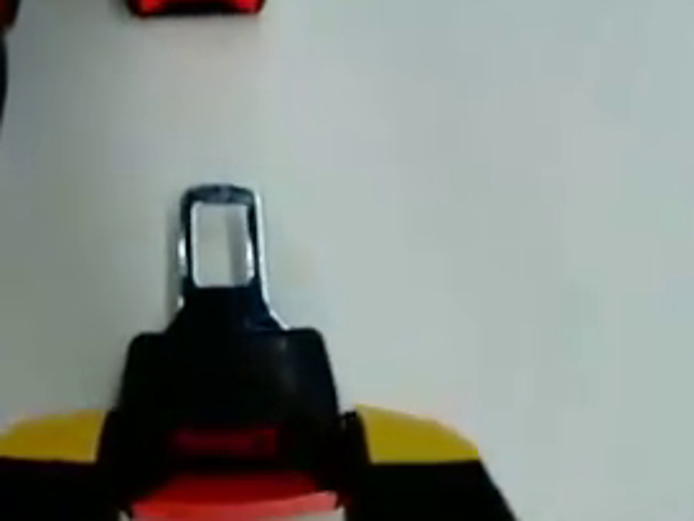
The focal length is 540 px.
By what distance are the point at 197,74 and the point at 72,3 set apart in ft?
0.20

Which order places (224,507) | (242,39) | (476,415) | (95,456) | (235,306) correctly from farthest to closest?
(242,39) → (476,415) → (235,306) → (224,507) → (95,456)

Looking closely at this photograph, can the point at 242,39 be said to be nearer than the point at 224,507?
No

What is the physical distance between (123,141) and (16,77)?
0.05m

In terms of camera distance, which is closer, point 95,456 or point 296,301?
point 95,456

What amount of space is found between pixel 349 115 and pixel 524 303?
87mm

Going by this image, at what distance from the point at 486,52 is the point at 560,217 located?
0.245 ft

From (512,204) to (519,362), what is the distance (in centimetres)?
5.5

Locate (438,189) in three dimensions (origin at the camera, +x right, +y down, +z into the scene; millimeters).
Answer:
(31, -23, 179)

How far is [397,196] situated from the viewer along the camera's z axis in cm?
17.5

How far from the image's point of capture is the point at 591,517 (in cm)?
15.6

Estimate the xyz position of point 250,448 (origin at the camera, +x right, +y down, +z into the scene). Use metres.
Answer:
(-0.019, 0.042, 0.112)

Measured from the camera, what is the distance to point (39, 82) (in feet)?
0.51

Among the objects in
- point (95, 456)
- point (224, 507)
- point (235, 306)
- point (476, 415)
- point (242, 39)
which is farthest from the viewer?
point (242, 39)

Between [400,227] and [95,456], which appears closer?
[95,456]

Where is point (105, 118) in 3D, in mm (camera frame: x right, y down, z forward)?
(-77, -46, 158)

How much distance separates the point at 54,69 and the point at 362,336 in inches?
5.38

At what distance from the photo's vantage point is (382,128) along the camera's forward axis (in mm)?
182

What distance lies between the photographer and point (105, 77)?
0.16m

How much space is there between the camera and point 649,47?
0.25m

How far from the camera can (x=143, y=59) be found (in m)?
0.17

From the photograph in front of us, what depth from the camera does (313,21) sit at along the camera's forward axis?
19.2cm

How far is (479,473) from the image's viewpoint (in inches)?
3.56
